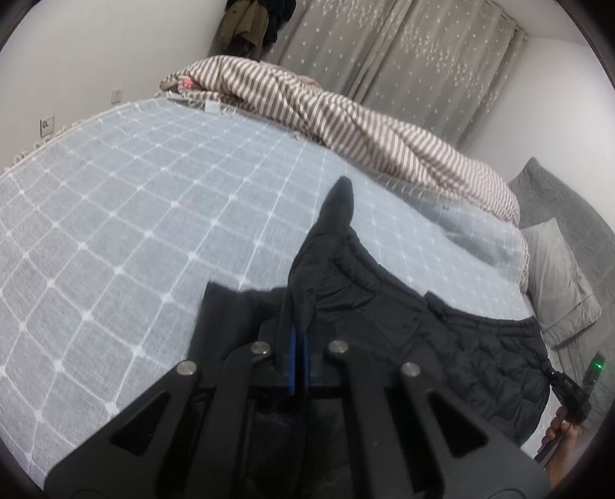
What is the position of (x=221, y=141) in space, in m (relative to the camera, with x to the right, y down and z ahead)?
(-0.190, -0.258, 0.528)

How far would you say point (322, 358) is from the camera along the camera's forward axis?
80mm

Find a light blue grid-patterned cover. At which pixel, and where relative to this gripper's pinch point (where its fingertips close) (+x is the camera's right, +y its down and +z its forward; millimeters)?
[133,230], offset (-219, -55, 132)

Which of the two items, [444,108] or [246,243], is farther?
[444,108]

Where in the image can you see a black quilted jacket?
(453, 333)

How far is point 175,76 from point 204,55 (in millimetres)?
1361

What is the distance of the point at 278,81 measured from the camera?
0.667 metres

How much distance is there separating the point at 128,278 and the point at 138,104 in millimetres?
609

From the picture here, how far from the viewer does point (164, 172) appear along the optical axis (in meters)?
0.365

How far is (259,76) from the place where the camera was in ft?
2.146

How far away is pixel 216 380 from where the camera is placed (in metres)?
0.067

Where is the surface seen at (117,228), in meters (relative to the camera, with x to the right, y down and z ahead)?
(-0.243, -0.023, 0.251)

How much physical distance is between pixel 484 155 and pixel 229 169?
2.314m

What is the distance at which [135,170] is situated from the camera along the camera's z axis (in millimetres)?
337

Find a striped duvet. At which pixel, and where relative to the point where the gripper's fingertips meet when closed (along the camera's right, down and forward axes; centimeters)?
[327,111], offset (9.7, -48.1, 57.1)

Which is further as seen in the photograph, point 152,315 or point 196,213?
point 196,213

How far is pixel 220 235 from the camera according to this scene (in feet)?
1.062

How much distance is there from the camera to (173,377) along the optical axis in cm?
6.2

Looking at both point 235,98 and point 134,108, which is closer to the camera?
point 134,108

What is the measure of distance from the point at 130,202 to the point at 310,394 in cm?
35.6
